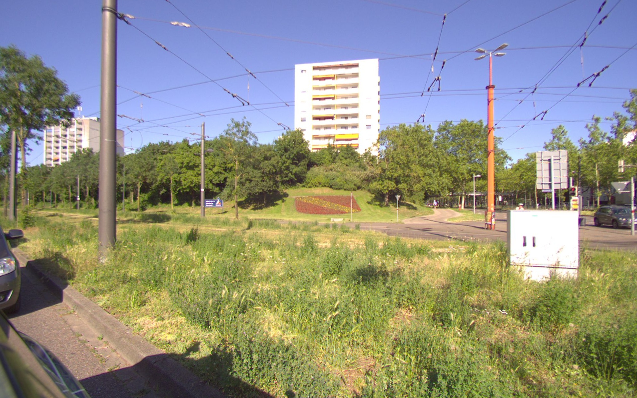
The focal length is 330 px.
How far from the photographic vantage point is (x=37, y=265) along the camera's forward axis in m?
6.98

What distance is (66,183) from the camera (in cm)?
5721

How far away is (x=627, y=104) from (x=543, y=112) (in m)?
34.5

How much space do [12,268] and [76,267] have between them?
6.88 feet

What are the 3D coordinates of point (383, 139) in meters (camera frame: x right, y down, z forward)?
(9.97, -8.18, 47.54)

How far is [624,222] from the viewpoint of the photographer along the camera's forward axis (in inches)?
948

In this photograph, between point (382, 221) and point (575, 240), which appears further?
point (382, 221)

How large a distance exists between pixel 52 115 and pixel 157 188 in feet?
161

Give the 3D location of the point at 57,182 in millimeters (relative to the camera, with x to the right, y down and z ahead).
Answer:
(-44126, -2585, 57046)

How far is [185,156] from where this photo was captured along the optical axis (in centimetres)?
5369

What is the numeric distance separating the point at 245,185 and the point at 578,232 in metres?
39.3

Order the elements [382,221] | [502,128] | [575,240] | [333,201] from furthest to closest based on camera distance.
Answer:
[333,201], [382,221], [502,128], [575,240]

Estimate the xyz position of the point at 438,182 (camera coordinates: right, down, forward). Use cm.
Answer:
(2681, -322, 7121)

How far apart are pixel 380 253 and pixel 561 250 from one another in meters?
3.94

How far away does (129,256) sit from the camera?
7226 millimetres

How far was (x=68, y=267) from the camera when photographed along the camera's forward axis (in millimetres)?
6450

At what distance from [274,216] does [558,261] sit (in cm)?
3834

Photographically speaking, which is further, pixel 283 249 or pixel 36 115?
pixel 36 115

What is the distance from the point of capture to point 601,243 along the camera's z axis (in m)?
8.95

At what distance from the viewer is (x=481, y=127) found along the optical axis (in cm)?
6808

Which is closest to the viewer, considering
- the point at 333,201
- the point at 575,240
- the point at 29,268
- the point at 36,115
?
the point at 575,240

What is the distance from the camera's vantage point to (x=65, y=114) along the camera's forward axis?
15.4 m

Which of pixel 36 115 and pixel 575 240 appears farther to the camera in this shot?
pixel 36 115
